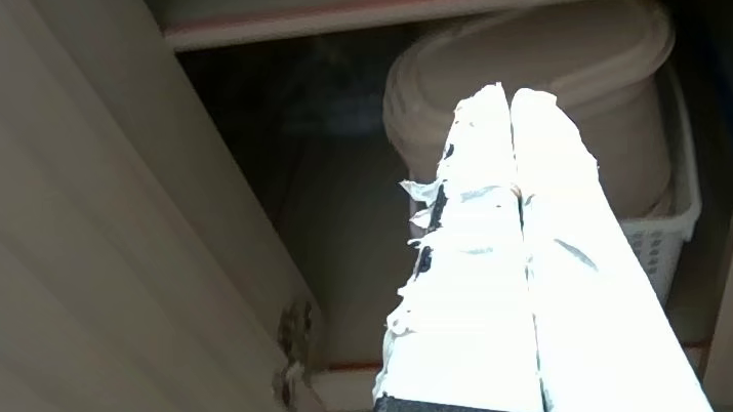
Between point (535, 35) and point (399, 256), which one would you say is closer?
point (535, 35)

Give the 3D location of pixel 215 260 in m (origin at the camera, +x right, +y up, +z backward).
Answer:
(-0.116, -0.042, -0.551)

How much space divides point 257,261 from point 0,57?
31.7 centimetres

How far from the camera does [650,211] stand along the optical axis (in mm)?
609

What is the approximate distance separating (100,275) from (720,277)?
439 mm

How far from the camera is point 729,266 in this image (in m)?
0.471

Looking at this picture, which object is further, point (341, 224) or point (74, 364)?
point (341, 224)

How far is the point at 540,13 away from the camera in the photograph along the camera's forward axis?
0.545 metres

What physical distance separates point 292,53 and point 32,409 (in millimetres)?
756

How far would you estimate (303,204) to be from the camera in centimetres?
95.2

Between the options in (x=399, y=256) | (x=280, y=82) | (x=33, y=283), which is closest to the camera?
(x=33, y=283)

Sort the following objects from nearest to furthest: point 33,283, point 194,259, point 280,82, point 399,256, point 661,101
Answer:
1. point 33,283
2. point 194,259
3. point 661,101
4. point 399,256
5. point 280,82

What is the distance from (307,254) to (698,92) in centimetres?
51.8

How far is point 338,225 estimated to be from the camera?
91.2cm

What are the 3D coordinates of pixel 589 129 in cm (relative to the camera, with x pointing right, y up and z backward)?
(18.4, 6.3, -52.7)

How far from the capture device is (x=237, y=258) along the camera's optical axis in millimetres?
588

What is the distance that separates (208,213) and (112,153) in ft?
0.409

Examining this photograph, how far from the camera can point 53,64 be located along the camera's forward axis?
1.268 feet

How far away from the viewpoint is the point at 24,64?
1.201ft

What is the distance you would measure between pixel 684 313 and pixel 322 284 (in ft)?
1.407

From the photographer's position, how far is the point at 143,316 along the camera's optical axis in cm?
45.7

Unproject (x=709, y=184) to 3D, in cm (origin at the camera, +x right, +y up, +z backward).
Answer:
(34.6, 2.0, -63.3)

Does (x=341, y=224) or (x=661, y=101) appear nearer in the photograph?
(x=661, y=101)
